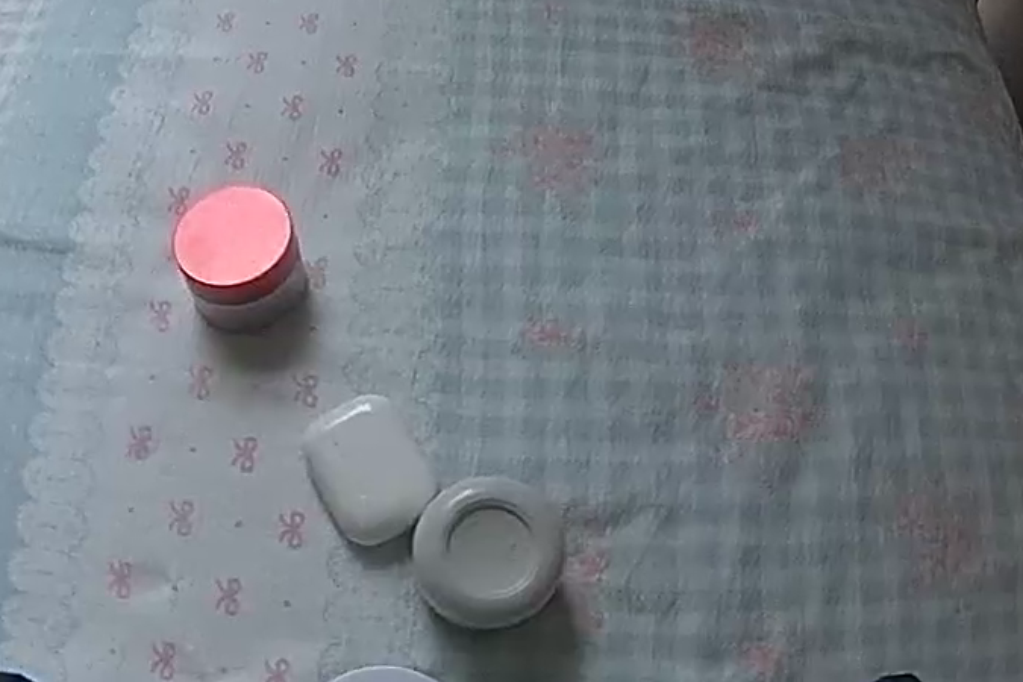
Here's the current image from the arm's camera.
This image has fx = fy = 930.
**Question:** Suppose a fan blew on the red-lidded jar at <238, 261> from the side that faces away from the centre of the picture. Which way would it get pushed, right or left?
**Answer:** Right.

**Question:** Turn the image a quarter turn counterclockwise. Which of the upturned jar at <488, 552> or the red-lidded jar at <238, 261> would then be further left?
**Answer:** The red-lidded jar.

**Question:** If this photo were rotated 180 degrees, would the red-lidded jar at <238, 261> end up left of centre?
**Answer:** No.

